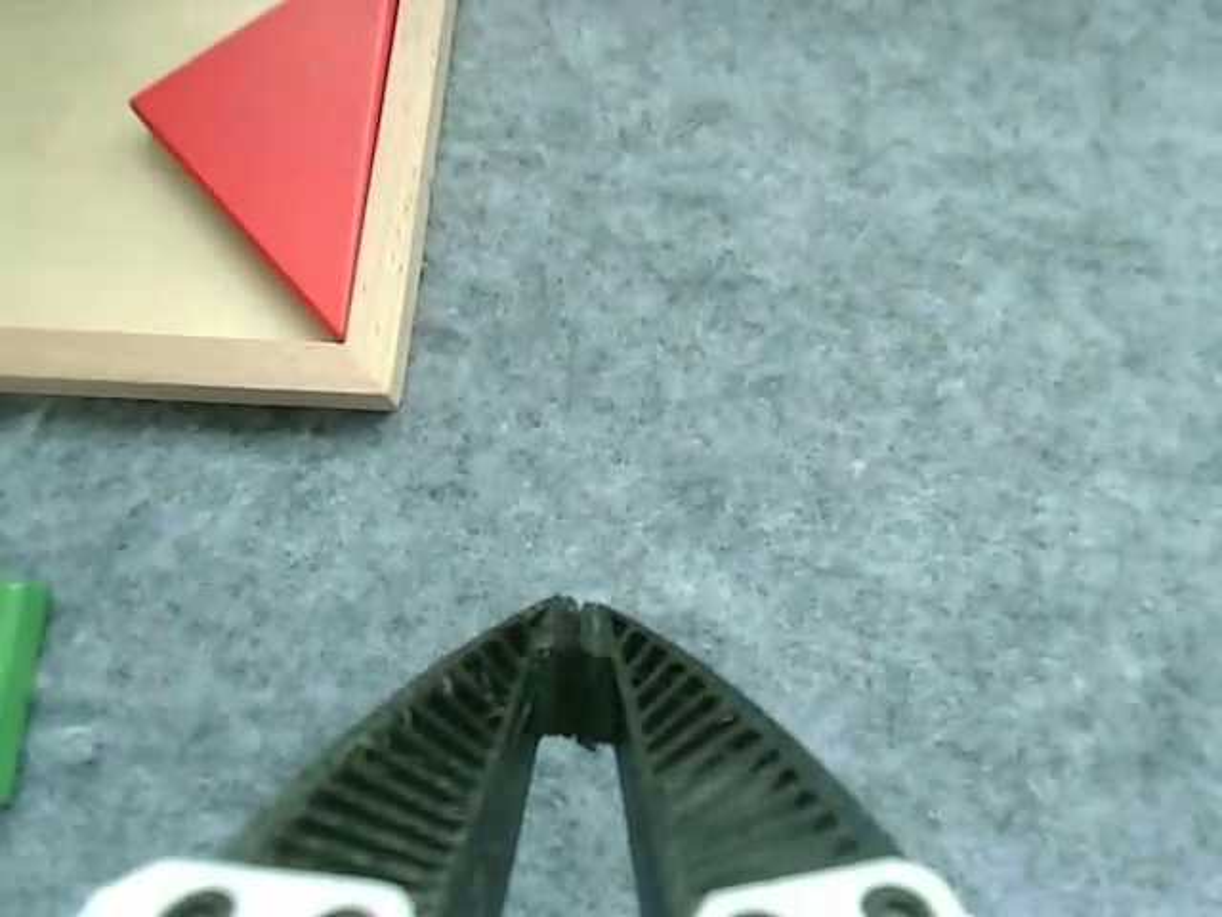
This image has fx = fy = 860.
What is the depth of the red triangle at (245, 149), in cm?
16.7
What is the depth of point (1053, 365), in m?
0.17
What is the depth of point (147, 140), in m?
0.18
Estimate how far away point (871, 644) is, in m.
0.15
